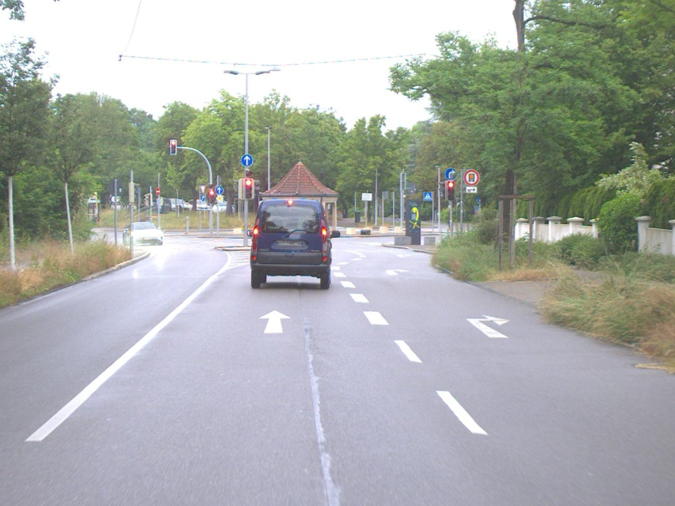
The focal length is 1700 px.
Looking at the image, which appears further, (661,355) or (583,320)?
(583,320)

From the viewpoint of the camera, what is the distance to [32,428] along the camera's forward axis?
42.2 ft

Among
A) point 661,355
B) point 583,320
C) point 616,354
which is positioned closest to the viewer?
point 661,355

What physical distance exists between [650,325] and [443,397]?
6.29 m

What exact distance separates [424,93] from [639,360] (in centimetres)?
2520

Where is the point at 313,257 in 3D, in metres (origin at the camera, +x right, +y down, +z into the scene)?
(-0.47, 0.09, 33.88)

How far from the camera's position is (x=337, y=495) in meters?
9.74

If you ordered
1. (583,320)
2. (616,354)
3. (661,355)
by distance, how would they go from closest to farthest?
(661,355) < (616,354) < (583,320)

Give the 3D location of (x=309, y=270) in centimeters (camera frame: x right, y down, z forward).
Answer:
(-56, 35, 3377)

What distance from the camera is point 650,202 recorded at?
47.1 meters

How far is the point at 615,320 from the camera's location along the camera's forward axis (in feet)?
72.3

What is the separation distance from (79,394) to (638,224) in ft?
108

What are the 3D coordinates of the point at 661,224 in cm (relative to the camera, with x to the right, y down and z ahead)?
(863, -76, 4554)

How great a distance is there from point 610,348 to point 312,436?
992cm

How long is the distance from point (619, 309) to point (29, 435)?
13.3m

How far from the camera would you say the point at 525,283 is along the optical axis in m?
40.1

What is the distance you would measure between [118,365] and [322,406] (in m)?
4.42

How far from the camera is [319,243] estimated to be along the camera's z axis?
111 ft

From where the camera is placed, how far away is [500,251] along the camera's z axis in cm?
4742

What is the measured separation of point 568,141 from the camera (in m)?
42.1

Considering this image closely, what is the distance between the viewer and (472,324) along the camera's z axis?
26.0m
